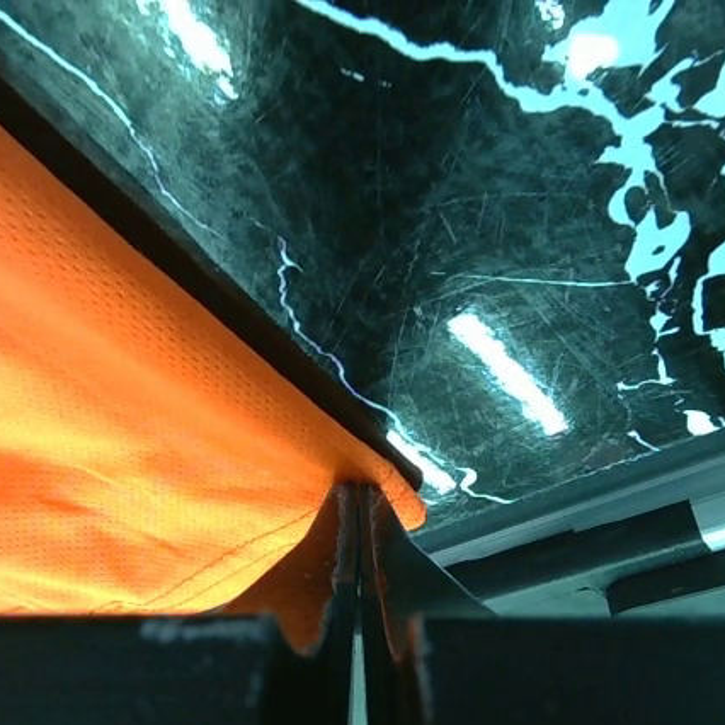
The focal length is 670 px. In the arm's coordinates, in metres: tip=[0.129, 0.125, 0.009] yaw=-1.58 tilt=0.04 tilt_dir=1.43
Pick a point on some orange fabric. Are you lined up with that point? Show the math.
Orange fabric: pixel (46, 434)
Going straight down, the gripper lands at: (358, 486)
Offset right in the picture ≈ -0.061 m
Offset up in the picture ≈ 0.022 m
Picture right, in the arm's axes = (cos(yaw), sin(yaw)) = (cos(-1.58), sin(-1.58)) = (-0.009, -1.000)
Picture up, in the arm's axes = (-sin(yaw), cos(yaw)) = (1.000, -0.009)
Move = offset right × picture right + offset up × picture up = -0.061 × (-0.009, -1.000) + 0.022 × (1.000, -0.009) = (0.023, 0.061) m
New position = tip + move = (0.129, 0.125) + (0.023, 0.061) = (0.152, 0.186) m
Length of the move = √(0.023² + 0.061²) = 0.065 m
Lined up (within 0.02 m)? 0.065 ≥ 0.02, so no
